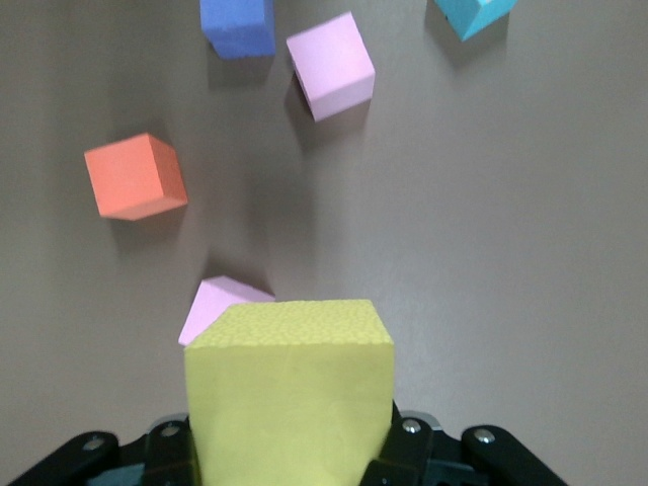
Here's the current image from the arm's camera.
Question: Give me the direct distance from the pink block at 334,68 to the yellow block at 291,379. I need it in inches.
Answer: 11.8

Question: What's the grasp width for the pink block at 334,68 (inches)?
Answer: 2.5

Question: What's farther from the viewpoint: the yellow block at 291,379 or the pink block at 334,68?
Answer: pink block

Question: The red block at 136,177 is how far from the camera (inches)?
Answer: 13.6

